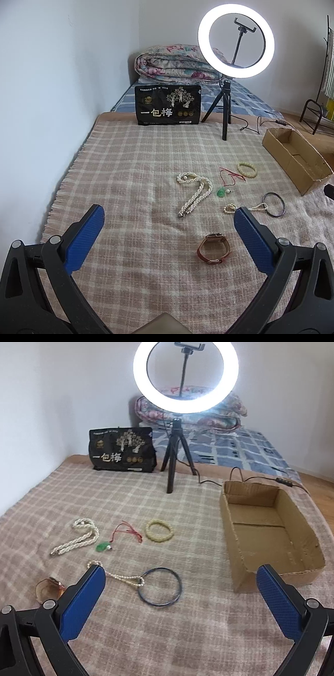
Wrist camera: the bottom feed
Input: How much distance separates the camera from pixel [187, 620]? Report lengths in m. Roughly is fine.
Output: 0.22 metres.
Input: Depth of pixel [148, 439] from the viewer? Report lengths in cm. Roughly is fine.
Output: 52 centimetres.
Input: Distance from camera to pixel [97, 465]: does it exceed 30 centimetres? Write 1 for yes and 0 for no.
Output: 1
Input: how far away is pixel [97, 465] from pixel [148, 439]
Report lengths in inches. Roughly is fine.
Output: 8 inches.
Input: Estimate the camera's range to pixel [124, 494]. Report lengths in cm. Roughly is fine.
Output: 47 centimetres.
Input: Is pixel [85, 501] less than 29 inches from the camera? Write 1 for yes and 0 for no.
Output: 1
